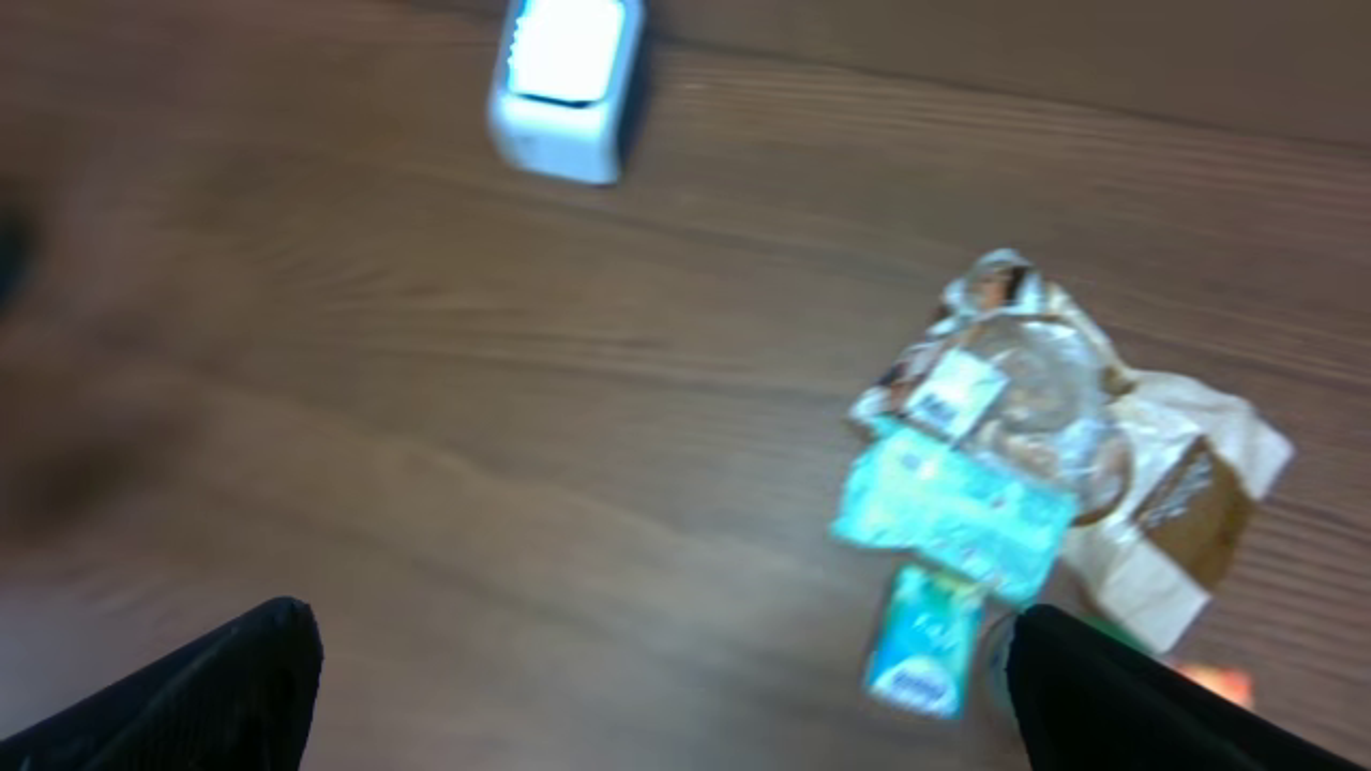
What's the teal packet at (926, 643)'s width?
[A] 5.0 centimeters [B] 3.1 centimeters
A
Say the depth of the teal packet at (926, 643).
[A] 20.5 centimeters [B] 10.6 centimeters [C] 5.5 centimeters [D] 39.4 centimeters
D
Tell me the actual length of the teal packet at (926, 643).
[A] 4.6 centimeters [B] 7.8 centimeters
B
